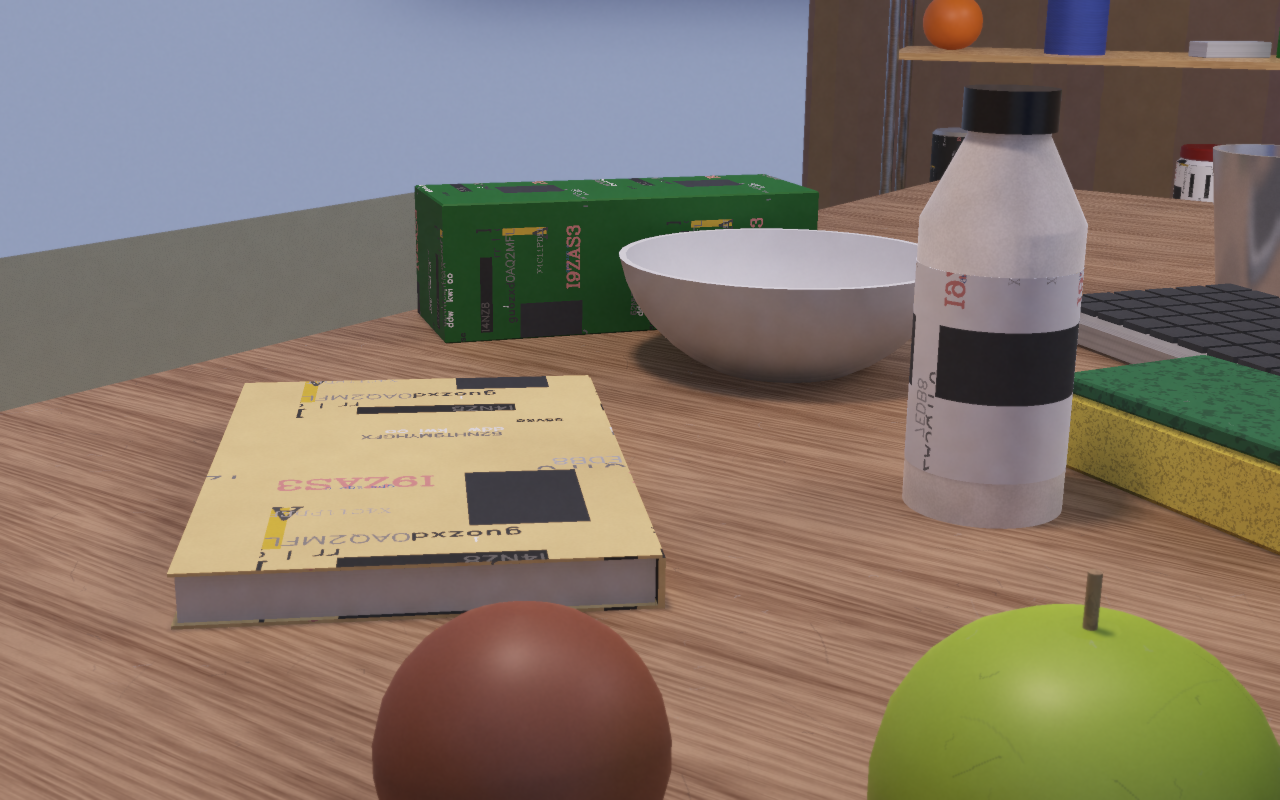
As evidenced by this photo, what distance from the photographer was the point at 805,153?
5.846 meters

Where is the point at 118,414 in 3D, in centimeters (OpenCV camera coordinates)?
(-20.5, 0.6, 60.9)

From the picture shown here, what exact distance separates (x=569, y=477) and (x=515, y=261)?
0.841 ft

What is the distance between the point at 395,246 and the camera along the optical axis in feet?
17.604

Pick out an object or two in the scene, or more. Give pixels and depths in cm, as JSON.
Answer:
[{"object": "box", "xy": [569, 247], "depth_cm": 73.5}, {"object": "bowl", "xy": [776, 316], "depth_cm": 62.3}]

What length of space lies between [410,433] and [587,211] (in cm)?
22.9

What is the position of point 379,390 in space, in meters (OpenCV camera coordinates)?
(-0.099, -0.004, 0.588)

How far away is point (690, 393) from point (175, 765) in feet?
1.117

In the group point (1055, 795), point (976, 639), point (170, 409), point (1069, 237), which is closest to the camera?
point (1055, 795)

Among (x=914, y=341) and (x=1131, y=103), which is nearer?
(x=914, y=341)

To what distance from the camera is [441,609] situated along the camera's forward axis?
1.395 feet

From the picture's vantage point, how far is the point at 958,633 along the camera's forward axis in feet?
0.899

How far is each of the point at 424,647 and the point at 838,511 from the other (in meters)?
0.247

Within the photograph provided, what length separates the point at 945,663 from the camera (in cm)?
26.5

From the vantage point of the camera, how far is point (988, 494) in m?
0.494

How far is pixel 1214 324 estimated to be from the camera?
0.717 metres

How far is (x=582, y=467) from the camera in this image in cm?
50.1

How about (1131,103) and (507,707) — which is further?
(1131,103)
